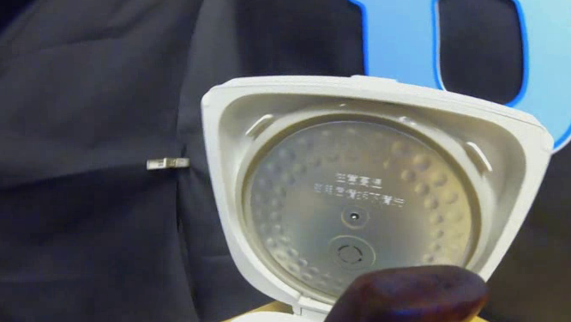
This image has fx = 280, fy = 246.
[request] Distance of the lid at (370, 185) from the lens, in cm? Round it.
[reply] ~17 cm
[request] What's the depth of the spot at pixel (441, 154) in this frame, in cm? Round it.
[reply] ~14 cm
[request] From this vantage point, how far off is the spot at pixel (525, 232), in cm? Round it.
[reply] ~23 cm
[request] Work out how far the spot at pixel (222, 157) is from the camera's viewpoint. [cm] Round it.
[reply] ~20 cm
[request] Distance from camera to the spot at pixel (507, 43): does it exceed 33 cm? (Y/N)
[reply] N
[request] Hey, which is nearer the camera, the spot at pixel (351, 17) or the spot at pixel (462, 247)?
[reply] the spot at pixel (462, 247)
[request] Tell me the distance from the camera to the spot at pixel (219, 281). [cm] Round it.
[reply] ~63 cm
[request] I'd like to know the distance between the spot at pixel (351, 17) and the lid at (370, 185). [cm] Round it.
[reply] ~28 cm
